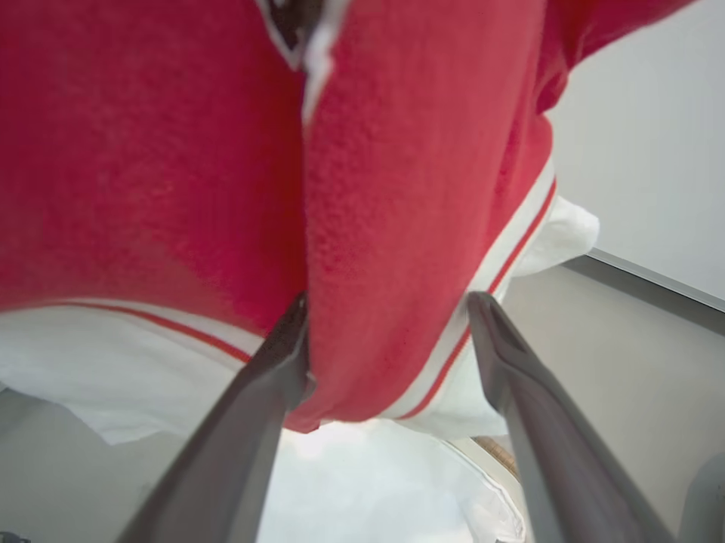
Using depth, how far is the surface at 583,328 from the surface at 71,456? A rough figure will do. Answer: roughly 74 cm
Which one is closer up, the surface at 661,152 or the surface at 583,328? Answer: That's the surface at 661,152.
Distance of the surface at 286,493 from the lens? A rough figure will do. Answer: 39 cm.
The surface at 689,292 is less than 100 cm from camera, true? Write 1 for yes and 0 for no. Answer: 1
